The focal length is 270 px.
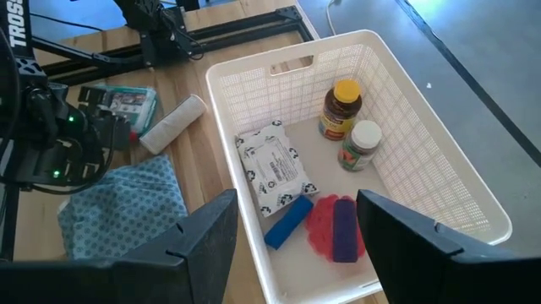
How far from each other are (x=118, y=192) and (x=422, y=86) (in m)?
1.897

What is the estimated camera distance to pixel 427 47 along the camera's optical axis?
6.554 feet

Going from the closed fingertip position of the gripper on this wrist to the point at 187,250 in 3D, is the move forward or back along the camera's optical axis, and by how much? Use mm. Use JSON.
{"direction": "back", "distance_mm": 48}

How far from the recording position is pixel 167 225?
0.510m

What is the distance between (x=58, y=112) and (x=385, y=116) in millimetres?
523

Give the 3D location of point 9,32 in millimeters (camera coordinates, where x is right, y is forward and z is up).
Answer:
(-321, 331, 144)

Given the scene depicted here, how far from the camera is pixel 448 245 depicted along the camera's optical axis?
63mm

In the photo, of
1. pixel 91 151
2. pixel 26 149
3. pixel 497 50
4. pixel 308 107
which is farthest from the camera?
pixel 497 50

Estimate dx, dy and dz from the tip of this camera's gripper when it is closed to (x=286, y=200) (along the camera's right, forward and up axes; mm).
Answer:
(12, 409, -73)

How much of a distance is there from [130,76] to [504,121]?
2.041m

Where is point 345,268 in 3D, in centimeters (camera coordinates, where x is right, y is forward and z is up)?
(12.6, 49.2, -21.0)

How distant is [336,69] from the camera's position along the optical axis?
0.534m

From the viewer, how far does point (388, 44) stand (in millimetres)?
2029

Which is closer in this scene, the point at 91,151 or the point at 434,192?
the point at 434,192

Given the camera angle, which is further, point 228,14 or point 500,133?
point 500,133

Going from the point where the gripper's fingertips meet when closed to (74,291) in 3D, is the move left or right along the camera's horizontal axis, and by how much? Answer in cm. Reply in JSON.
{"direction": "left", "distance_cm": 3.7}

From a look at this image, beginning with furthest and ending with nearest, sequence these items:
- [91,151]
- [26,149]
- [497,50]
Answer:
[497,50], [91,151], [26,149]

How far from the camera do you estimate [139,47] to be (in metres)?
0.745

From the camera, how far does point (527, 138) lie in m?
1.629

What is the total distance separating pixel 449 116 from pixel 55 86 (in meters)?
1.925

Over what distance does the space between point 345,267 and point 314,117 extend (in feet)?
1.068

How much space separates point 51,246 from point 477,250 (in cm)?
67.1

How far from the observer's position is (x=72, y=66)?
2.321ft

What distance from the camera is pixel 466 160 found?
35.8 cm

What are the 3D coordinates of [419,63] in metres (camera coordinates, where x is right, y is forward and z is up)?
(1.014, 1.921, 0.621)

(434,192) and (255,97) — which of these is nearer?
(434,192)

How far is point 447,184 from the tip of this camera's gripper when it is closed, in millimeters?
378
